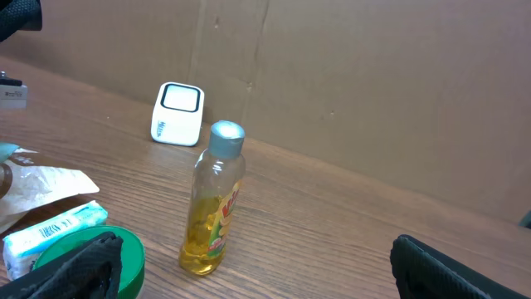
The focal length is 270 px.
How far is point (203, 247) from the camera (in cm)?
26.8
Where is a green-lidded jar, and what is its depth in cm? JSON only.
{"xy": [133, 253], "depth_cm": 19.4}
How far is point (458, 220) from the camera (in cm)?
54.1
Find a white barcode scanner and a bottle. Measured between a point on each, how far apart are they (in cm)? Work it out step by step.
White barcode scanner: pixel (177, 111), depth: about 51.0 cm
Bottle: pixel (220, 165), depth: about 23.9 cm
Difference in the image plane: about 15.0 cm
Depth difference = 51.0 - 23.9 = 27.1 cm
Total distance = sqrt(difference in the image plane^2 + depth difference^2) = sqrt(15.0^2 + 27.1^2) = 31.0 cm
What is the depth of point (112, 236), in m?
0.090
